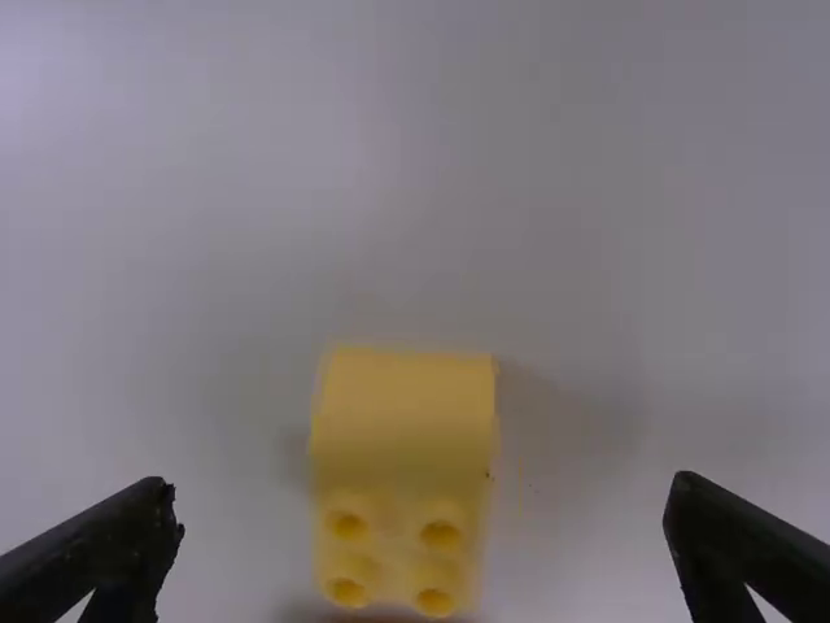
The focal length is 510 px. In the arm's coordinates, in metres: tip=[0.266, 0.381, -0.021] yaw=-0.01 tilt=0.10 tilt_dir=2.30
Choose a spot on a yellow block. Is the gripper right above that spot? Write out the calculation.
Yellow block: at (403, 454)
Where the gripper would land: (420, 504)
Gap right in the picture ≈ -0.002 m
Gap up in the picture ≈ 0.017 m
Picture right, in the arm's axes = (cos(yaw), sin(yaw)) = (cos(-0.01), sin(-0.01)) = (1.000, -0.010)
Picture up, in the arm's axes = (-sin(yaw), cos(yaw)) = (0.010, 1.000)
Move = gap right · picture right + gap up · picture up = -0.002 · (1.000, -0.010) + 0.017 · (0.010, 1.000) = (-0.002, 0.017) m
Goal = tip + move = (0.266, 0.381) + (-0.002, 0.017) = (0.264, 0.398) m
Distance to move = √((-0.002)² + 0.017²) = 0.017 m
Lined up (within 0.02 m)? 0.017 < 0.02, so yes
